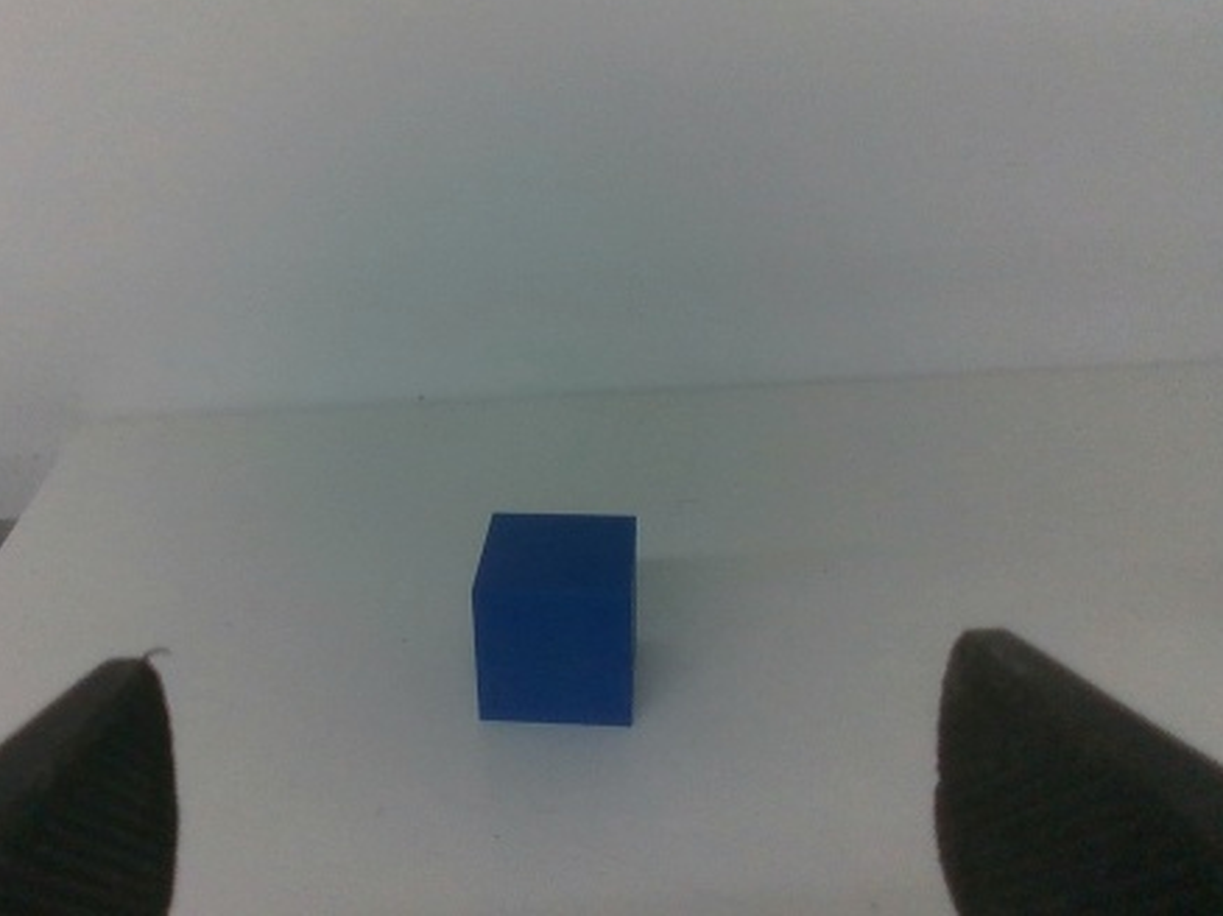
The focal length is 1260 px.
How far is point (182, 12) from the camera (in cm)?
55.5
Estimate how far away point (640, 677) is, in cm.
43.3
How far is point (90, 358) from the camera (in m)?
0.63
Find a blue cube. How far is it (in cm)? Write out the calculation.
Location: (554, 621)
Endpoints: (554, 515), (554, 721)
Size in pixels = 721 − 515 = 206 px
Physical size ≈ 6.8 cm
Distance from the camera = focal length × physical size ÷ size in pixels = 1260 × 6.8 ÷ 206 = 41.6 cm
